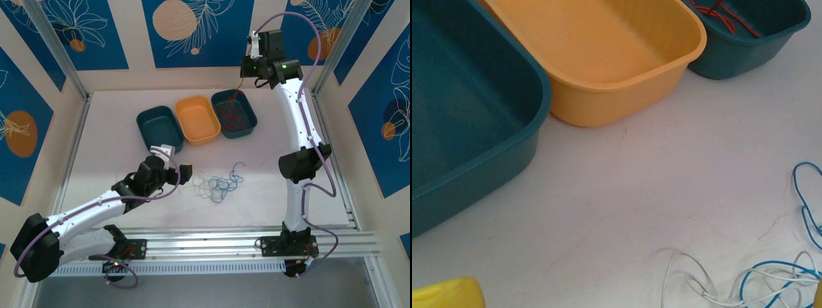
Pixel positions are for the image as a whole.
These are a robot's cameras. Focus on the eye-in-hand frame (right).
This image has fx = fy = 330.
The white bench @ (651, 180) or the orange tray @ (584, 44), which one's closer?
white bench
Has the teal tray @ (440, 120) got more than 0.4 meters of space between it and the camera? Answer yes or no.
no
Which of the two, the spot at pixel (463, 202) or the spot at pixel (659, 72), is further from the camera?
spot at pixel (659, 72)
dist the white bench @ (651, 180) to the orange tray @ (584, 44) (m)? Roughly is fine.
0.17
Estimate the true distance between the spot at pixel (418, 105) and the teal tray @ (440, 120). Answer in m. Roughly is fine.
0.02
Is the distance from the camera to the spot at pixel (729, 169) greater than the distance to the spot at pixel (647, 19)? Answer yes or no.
no
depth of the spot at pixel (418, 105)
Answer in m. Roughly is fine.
0.28
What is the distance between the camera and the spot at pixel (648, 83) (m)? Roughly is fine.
0.27
